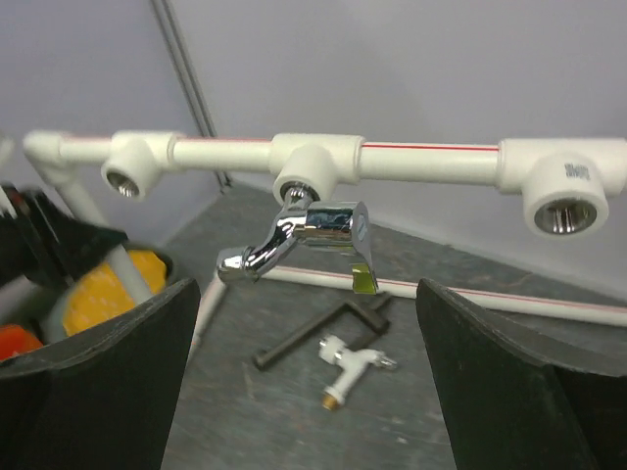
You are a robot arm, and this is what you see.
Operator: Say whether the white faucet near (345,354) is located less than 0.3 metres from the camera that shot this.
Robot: no
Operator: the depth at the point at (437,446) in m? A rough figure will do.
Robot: 0.47
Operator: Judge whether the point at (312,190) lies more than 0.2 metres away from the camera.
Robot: yes
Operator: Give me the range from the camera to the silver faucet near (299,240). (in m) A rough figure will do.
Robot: 0.22
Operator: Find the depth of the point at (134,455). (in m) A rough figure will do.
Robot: 0.10
